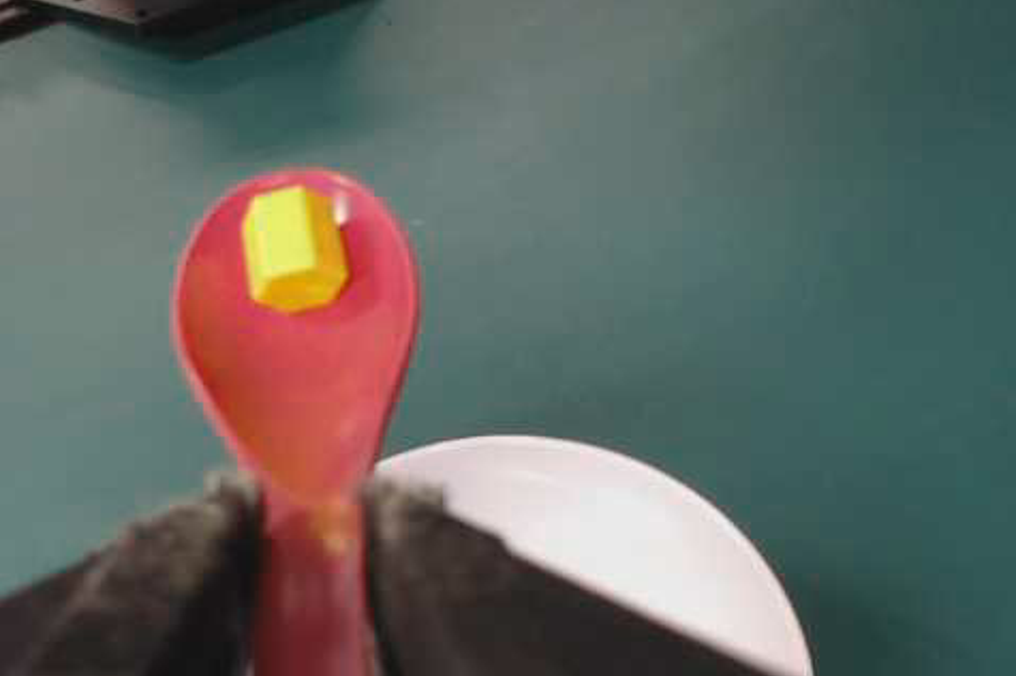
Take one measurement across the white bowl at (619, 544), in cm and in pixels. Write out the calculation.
Physical size ≈ 10.0 cm
Opposite edges: (440, 443), (794, 610)
Size in pixels = √((794 - 440)² + (610 - 443)²) = 391 px
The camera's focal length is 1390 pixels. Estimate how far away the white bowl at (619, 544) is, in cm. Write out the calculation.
Depth = focal length × physical size / size in pixels = 1390 × 10.0 / 391 = 35.5 cm
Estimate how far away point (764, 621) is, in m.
0.33
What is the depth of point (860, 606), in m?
0.39
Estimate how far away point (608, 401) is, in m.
0.45
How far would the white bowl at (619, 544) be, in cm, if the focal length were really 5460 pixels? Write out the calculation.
Depth = focal length × physical size / size in pixels = 5460 × 10.0 / 391 = 139.6 cm
